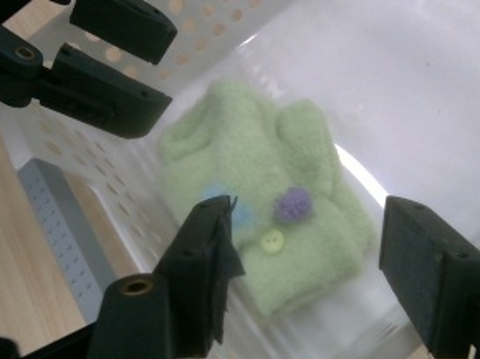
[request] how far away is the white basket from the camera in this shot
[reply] 7.9 inches
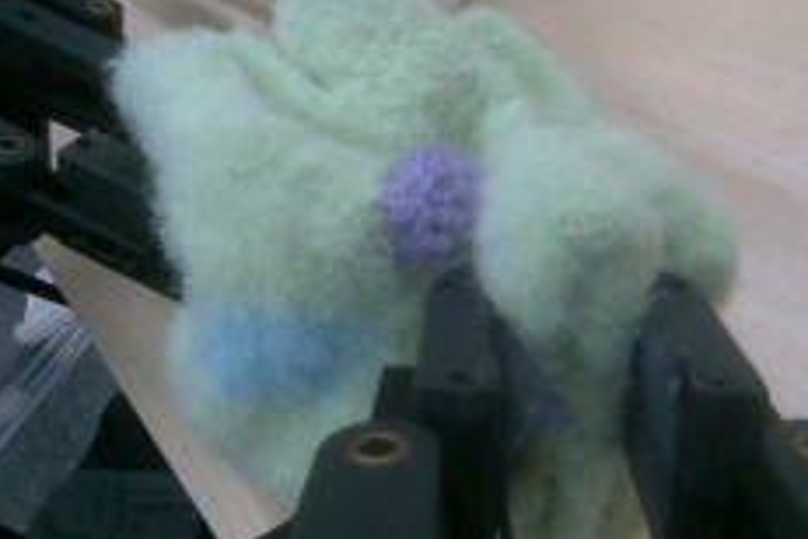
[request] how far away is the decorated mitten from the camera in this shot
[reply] 3.7 inches
